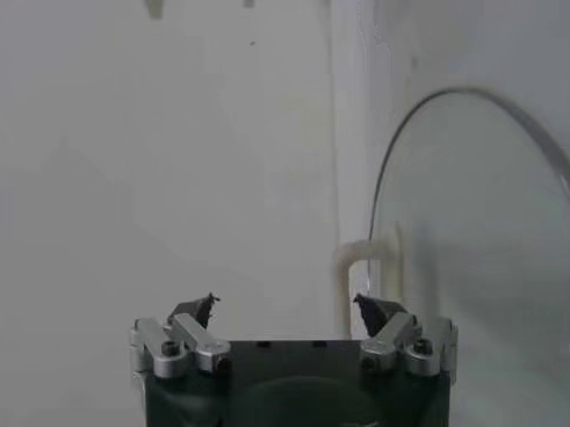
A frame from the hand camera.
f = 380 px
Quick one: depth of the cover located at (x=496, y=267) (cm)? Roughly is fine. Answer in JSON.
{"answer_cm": 20}
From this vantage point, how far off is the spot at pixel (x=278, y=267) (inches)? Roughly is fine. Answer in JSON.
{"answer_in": 24}
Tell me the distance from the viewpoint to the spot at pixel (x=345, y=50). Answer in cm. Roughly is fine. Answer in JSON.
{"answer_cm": 50}
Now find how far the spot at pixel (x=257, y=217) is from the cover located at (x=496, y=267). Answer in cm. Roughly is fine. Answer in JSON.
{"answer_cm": 43}
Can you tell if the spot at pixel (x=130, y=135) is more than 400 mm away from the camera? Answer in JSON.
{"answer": true}
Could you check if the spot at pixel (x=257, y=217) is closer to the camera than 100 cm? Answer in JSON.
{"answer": true}
